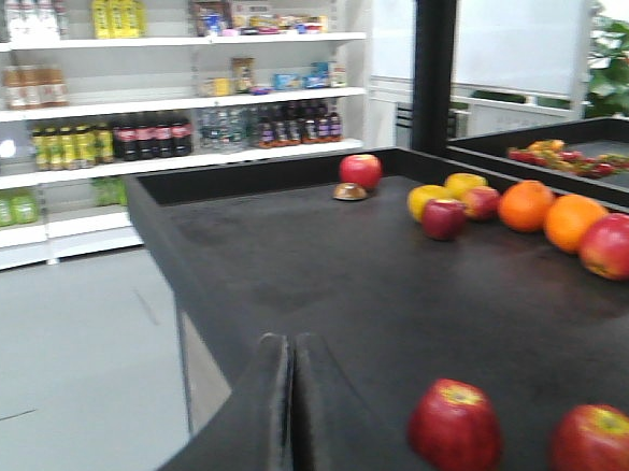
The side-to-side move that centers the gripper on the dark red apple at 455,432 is 13.0cm right.
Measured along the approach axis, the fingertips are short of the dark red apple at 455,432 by 22.8cm.
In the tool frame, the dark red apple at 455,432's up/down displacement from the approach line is 21.4cm down.
